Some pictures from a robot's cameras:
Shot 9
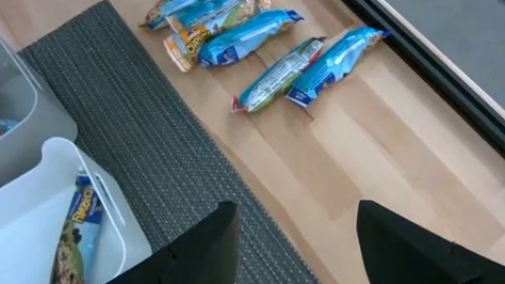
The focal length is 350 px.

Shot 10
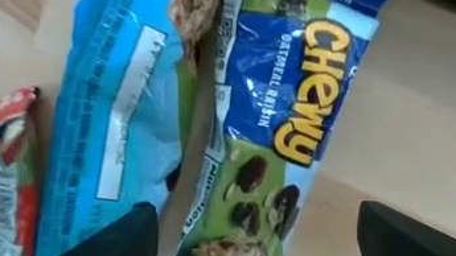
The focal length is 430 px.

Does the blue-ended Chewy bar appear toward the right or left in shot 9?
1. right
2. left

1. right

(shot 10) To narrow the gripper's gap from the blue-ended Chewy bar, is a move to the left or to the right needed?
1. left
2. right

1. left

